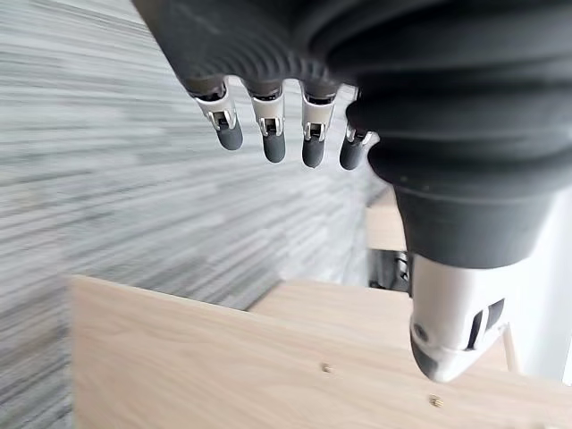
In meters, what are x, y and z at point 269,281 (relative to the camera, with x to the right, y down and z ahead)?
(-0.101, 0.228, 1.222)

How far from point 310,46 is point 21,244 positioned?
0.707 metres

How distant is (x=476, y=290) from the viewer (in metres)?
0.066

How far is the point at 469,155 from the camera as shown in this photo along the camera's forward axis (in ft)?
0.170

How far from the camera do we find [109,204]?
67.0 centimetres

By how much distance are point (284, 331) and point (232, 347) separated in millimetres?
79

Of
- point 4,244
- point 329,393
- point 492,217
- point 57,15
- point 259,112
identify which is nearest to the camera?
point 492,217

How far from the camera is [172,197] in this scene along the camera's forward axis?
0.813m

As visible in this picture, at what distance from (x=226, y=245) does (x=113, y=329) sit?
0.552 metres

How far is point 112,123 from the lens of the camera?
679 mm

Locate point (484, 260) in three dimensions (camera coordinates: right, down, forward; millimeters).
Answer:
(42, 7, 62)

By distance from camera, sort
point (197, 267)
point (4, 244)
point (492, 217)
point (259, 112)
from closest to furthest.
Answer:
point (492, 217) → point (259, 112) → point (4, 244) → point (197, 267)

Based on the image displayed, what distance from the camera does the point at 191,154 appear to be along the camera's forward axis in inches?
34.36

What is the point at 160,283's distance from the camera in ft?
2.566

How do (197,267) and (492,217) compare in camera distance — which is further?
(197,267)

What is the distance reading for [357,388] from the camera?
25.8 centimetres

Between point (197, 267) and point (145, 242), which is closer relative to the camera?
point (145, 242)

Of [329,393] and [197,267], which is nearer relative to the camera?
[329,393]

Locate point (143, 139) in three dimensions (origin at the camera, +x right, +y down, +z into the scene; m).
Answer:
(-0.394, -0.238, 0.742)

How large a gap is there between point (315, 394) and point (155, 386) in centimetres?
26.6

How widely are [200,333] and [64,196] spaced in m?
0.478

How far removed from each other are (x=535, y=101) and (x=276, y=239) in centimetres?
122.0

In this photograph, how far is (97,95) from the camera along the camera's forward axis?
2.144 feet
